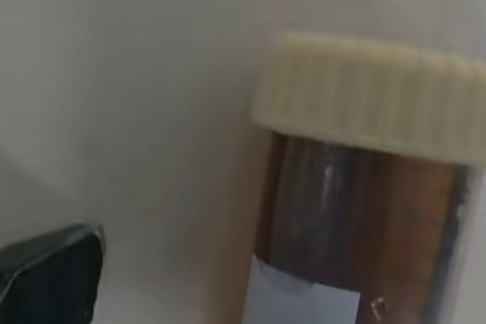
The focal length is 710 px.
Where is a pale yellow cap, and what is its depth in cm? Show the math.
Position in the image: (387, 96)
Endpoints: (379, 149), (396, 44)
Apparent size = sqrt((396 - 379)^2 + (149 - 44)^2) = 106 px
Real size ≈ 1.4 cm
Depth = focal length * real size / apparent size = 710 * 1.4 / 106 = 9.4 cm
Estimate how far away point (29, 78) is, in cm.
10.2
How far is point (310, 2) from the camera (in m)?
0.109
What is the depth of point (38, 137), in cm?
10.4
